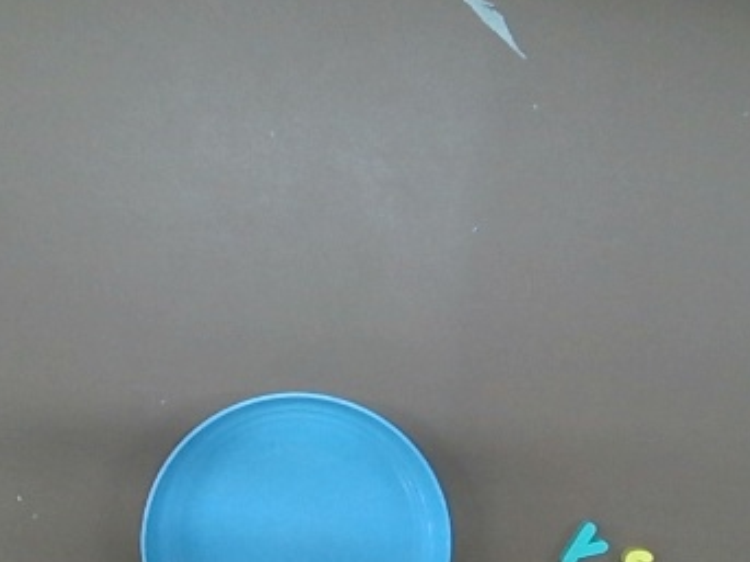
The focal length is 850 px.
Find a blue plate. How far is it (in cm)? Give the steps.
Position in the image: (294, 525)
Edge pixels: (143, 543), (449, 543)
Span in pixels = 449 - 143 = 306 px
Physical span: about 19.6 cm
Distance from the camera = focal length * physical span / span in pixels = 850 * 19.6 / 306 = 54.4 cm
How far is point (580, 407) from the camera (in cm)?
55.5
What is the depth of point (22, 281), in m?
0.543
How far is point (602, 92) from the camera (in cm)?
53.0
